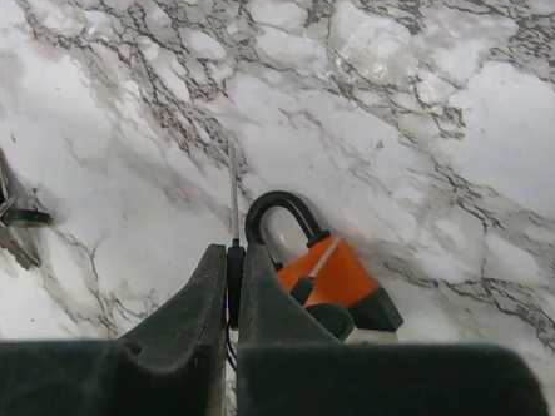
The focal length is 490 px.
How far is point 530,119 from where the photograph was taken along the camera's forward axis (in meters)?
0.170

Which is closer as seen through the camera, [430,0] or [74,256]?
[430,0]

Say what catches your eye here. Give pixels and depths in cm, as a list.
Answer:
- thin metal blade (233, 186): 22.0 cm

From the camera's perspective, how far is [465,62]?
0.176 metres

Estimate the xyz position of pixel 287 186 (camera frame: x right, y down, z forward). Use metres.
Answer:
(0.004, -0.009, 0.210)

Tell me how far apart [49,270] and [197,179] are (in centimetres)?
11.4

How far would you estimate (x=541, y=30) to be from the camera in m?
0.165

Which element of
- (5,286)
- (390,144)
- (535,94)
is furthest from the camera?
(5,286)

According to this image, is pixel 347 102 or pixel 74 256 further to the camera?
pixel 74 256

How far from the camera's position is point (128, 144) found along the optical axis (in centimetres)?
24.1

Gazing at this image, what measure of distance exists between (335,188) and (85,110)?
13.8 cm

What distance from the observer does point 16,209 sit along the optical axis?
0.254 meters

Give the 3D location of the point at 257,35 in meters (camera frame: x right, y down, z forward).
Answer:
(-0.009, -0.073, 0.206)

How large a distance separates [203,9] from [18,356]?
0.679ft

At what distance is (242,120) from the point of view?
0.214 meters

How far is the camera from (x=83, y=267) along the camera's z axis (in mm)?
264

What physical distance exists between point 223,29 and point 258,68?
0.97 inches

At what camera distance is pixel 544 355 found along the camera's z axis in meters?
0.178
